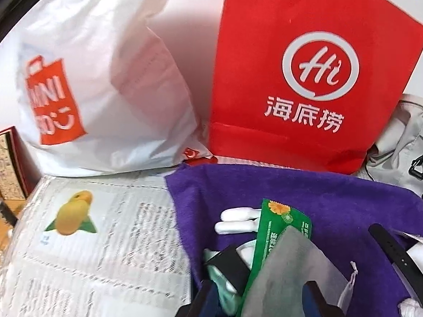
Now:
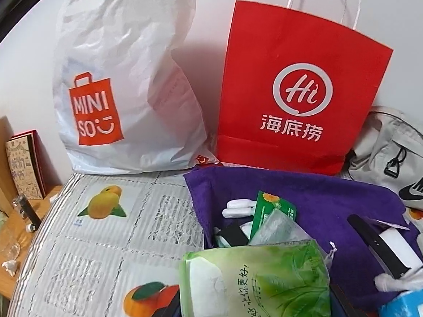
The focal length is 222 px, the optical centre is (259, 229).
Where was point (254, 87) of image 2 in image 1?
[257, 61]
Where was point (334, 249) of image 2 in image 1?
[355, 271]
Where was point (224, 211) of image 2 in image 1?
[217, 225]
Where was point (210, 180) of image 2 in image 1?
[198, 185]
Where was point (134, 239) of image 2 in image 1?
[106, 263]
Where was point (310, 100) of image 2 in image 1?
[331, 81]
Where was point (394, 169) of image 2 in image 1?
[420, 169]
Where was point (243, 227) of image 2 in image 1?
[241, 251]
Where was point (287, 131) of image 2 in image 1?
[298, 119]
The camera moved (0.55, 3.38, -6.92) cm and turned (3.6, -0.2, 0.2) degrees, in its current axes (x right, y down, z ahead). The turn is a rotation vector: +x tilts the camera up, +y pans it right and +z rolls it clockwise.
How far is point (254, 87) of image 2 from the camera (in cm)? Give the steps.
Same point in image 1: (257, 61)
Lens distortion: too large to triangulate
Depth by eye ≈ 26.4 cm
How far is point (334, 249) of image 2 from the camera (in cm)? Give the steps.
Same point in image 1: (355, 271)
Lens distortion: too large to triangulate
Depth by eye ≈ 29.4 cm
